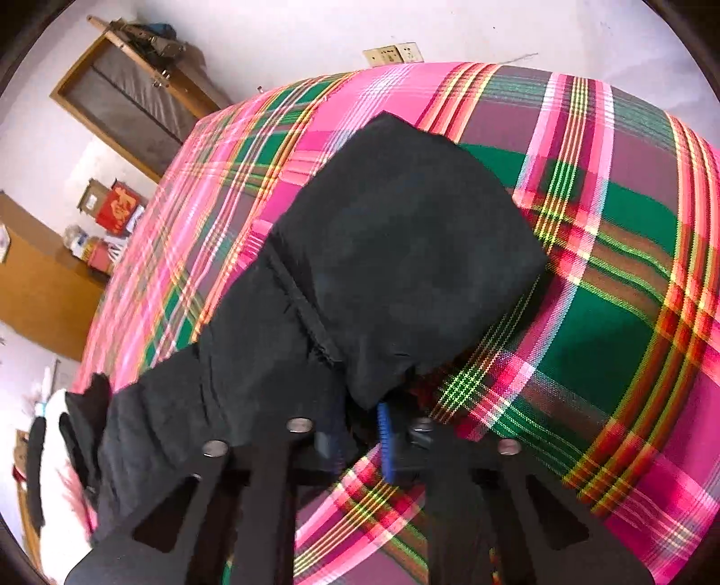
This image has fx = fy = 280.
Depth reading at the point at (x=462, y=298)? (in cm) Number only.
8.6
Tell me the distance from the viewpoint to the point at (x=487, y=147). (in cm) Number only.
10.2
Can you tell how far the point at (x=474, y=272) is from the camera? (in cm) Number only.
8.5
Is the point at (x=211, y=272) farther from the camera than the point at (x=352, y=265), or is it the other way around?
point at (x=211, y=272)
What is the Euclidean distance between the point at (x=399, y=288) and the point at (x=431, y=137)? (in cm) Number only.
6.6
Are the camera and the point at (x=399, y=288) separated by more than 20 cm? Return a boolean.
false
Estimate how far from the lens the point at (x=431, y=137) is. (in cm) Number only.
9.8
